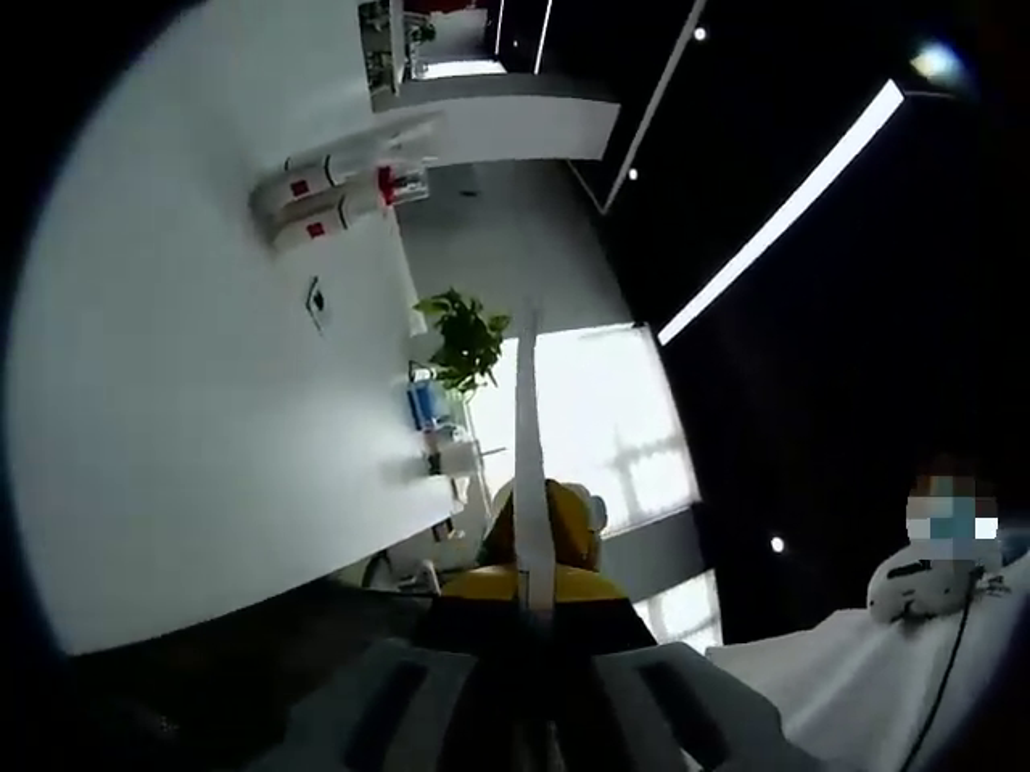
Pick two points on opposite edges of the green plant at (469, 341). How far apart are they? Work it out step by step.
Actual size ≈ 36.9 cm
Endpoints: (457, 292), (480, 385)
Apparent size = √((480 − 457)² + (385 − 292)²) = 96 px
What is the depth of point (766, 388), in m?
2.108
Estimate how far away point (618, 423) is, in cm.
280.5
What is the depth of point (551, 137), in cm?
223.5
